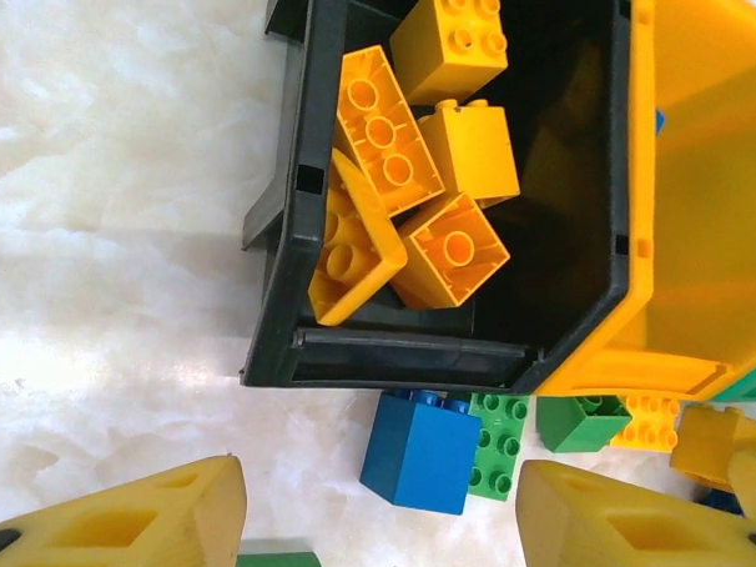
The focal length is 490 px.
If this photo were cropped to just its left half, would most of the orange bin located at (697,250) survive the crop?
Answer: no
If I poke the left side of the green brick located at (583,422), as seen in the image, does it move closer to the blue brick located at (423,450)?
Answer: no
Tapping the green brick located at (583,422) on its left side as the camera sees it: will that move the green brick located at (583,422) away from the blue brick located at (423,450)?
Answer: yes
